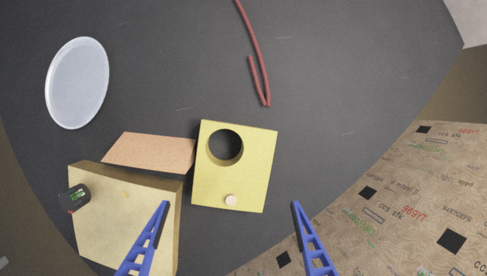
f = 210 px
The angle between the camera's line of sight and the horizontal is 83 degrees.
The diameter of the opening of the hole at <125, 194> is 1 cm.
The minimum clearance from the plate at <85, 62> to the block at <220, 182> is 15 cm.
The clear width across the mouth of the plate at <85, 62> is 14 cm.
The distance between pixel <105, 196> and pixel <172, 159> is 11 cm.
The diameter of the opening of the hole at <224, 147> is 4 cm.
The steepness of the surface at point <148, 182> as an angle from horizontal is 90 degrees.
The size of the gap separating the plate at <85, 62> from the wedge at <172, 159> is 5 cm.
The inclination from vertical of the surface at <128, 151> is 26 degrees.
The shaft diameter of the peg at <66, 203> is 3 cm.
